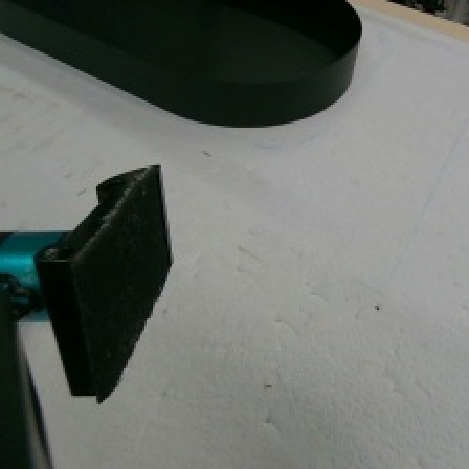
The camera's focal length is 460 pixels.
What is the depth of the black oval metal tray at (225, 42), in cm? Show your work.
Physical size ≈ 21.1 cm
Edges: (34, 46), (356, 46)
Size in the image = 356 − 34 = 322 px
Depth = focal length × physical size / size in the image = 460 × 21.1 / 322 = 30.1 cm
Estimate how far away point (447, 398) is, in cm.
16.7
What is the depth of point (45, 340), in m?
0.169
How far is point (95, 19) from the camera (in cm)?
33.0
